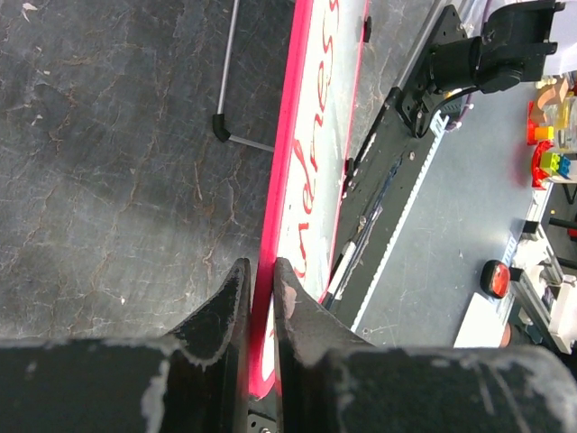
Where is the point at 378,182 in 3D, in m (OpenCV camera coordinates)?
(0.116, -0.044, 0.514)

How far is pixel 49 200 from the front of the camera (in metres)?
0.27

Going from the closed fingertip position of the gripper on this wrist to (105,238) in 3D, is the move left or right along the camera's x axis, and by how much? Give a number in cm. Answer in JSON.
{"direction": "left", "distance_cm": 13.4}

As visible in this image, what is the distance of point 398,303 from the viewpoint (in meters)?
0.57

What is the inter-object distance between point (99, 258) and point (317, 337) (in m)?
0.27

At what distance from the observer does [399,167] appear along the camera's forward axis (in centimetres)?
54.0

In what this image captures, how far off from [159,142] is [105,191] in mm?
59

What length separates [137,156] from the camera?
308mm

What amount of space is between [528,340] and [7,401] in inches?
46.66

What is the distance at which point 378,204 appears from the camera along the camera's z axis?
51.6cm

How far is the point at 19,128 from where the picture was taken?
0.25m

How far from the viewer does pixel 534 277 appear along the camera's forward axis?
33.96 inches

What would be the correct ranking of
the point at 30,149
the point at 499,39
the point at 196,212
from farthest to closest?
1. the point at 499,39
2. the point at 196,212
3. the point at 30,149

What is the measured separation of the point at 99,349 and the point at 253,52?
376 millimetres

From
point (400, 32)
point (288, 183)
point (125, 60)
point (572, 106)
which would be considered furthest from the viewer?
point (572, 106)

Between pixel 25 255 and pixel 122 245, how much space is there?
0.07m

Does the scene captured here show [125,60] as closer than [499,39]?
Yes

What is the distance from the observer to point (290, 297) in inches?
4.08

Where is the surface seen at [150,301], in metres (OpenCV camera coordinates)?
(-0.119, 0.073, 0.326)

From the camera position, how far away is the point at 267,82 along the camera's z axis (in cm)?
38.5

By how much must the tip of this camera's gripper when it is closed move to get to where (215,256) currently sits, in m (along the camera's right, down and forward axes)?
(-0.059, 0.019, 0.215)

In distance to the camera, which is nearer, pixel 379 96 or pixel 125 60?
pixel 125 60

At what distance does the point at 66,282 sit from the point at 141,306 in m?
0.06

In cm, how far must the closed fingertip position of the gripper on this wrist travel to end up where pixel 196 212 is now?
21.2

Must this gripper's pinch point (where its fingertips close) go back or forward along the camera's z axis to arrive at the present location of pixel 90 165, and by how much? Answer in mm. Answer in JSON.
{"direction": "forward", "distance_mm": 137}

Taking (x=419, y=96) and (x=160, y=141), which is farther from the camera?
(x=419, y=96)

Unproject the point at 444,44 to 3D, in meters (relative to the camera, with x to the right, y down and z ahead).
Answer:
(0.211, -0.234, 0.540)
